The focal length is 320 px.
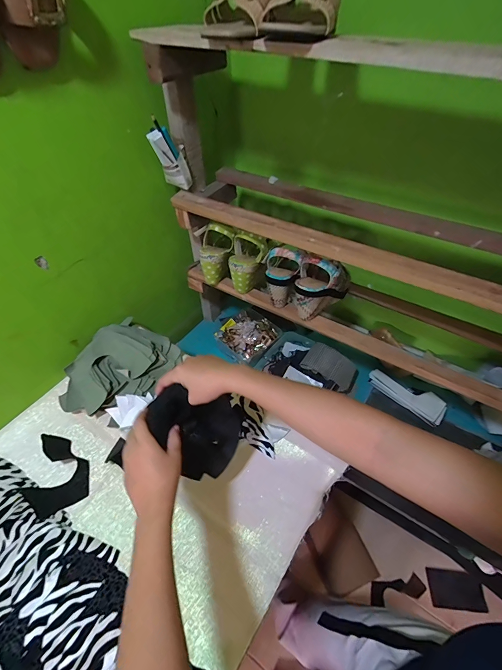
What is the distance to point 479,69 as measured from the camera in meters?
0.346

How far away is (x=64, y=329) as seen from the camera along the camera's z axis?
0.700m

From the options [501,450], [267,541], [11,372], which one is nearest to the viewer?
[267,541]

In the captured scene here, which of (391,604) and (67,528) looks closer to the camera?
(67,528)

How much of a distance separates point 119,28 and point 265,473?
2.751 ft

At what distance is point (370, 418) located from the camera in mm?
355

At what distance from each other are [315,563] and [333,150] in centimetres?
131.4

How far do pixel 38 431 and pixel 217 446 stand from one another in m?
0.402

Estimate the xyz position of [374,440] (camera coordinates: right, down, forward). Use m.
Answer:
(0.130, 0.111, 0.336)

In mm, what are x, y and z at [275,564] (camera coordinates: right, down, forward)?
(39, 369, 516)

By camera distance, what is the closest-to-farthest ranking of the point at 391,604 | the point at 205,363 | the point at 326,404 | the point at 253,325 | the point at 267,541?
1. the point at 326,404
2. the point at 205,363
3. the point at 267,541
4. the point at 253,325
5. the point at 391,604

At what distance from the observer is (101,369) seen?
0.711 meters

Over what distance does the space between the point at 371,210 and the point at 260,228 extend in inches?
9.37

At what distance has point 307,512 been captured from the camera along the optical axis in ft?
1.854

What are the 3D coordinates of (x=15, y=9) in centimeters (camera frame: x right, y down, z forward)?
(-30.0, -41.5, 40.9)

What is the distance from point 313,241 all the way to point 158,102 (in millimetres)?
436

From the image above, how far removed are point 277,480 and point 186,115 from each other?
2.444ft

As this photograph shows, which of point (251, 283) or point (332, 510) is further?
point (332, 510)

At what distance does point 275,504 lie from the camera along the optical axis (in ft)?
1.881

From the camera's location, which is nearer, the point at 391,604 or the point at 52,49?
the point at 52,49

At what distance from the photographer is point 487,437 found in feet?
2.651

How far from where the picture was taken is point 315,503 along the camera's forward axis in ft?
1.886

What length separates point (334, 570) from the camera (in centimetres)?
113.2
